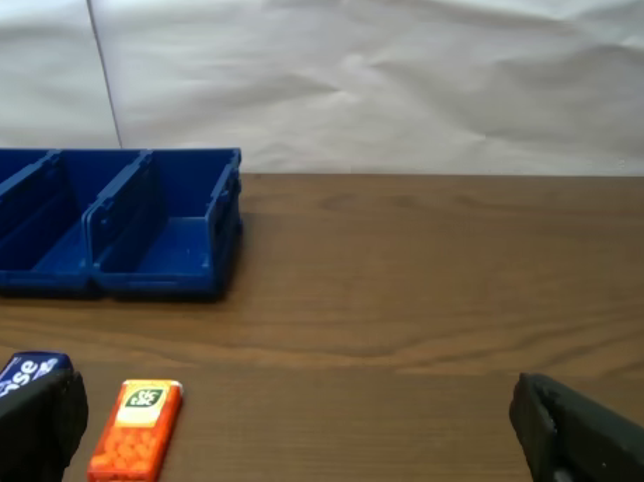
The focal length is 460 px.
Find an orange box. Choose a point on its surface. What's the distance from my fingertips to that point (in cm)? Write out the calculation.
Where the fingertips would meet: at (304, 375), depth ~ 9.9 cm
Orange box: at (132, 444), depth ~ 25.2 cm
Ahead = object depth - fingertip depth = 25.2 - 9.9 = 15.3 cm
Right of the fingertips ~ -9.5 cm
Down from the fingertips ~ 8.6 cm
Total distance = sqrt(ahead**2 + right**2 + down**2) = sqrt(15.3**2 + (-9.5)**2 + 8.6**2) = 20.0 cm
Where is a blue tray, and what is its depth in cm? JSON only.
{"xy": [14, 220], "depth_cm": 40.3}
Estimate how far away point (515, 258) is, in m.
0.433
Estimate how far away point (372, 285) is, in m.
0.402
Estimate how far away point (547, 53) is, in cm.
51.6
